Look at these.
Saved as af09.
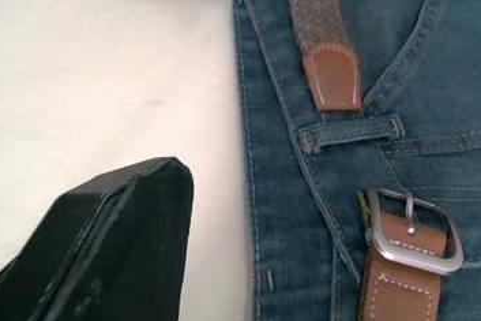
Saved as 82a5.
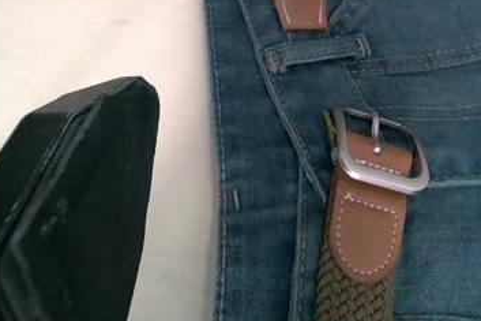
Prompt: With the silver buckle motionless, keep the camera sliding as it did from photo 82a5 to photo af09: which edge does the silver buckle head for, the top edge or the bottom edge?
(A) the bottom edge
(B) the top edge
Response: A

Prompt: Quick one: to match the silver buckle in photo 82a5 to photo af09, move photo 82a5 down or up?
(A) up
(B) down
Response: B

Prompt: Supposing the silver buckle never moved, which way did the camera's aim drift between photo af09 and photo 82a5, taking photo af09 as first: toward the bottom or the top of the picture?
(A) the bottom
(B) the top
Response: A

